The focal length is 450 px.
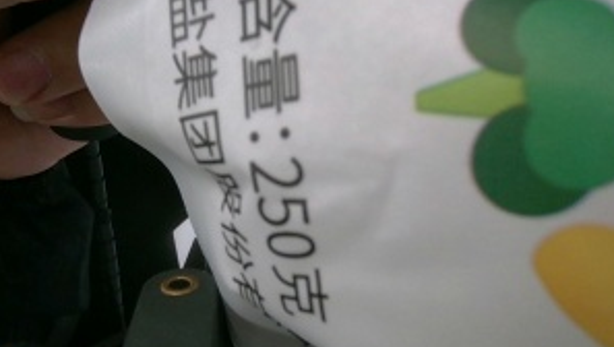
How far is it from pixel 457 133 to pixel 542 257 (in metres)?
0.016

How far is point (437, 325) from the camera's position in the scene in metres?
0.058

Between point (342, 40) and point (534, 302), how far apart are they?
38 millimetres

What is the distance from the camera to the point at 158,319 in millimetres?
77

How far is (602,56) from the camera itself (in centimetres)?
4.4

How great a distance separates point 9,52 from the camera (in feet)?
0.330

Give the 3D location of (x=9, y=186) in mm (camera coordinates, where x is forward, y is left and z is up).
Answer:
(142, 98, -4)

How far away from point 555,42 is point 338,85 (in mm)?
23

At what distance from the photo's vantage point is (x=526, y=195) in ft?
0.161

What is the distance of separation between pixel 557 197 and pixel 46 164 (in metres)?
0.145

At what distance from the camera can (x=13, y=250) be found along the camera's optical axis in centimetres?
14.6

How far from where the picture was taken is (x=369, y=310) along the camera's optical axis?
0.062 metres

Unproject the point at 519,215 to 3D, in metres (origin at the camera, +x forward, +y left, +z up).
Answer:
(0.050, -0.023, -0.005)

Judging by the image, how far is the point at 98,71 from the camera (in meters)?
0.074

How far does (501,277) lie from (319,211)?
23 millimetres

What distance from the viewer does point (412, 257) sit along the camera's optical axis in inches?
2.24

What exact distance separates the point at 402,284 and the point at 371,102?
24 mm

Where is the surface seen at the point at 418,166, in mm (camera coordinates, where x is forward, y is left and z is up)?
(53, -13, 1)
